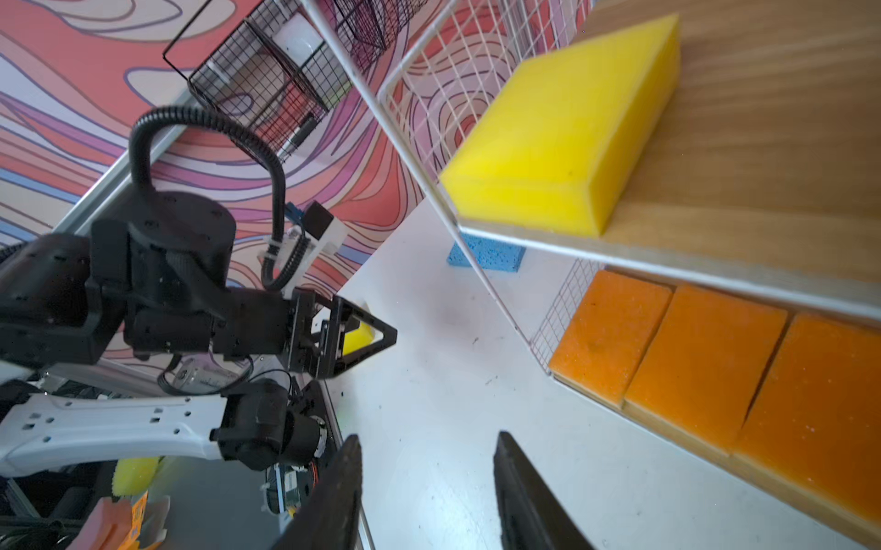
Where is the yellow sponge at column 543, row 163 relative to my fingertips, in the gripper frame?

45mm right, 71mm up, 56mm forward

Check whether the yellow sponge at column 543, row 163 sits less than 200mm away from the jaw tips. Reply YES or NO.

YES

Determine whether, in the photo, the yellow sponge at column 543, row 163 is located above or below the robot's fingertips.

above

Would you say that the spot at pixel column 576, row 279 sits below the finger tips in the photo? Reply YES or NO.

NO

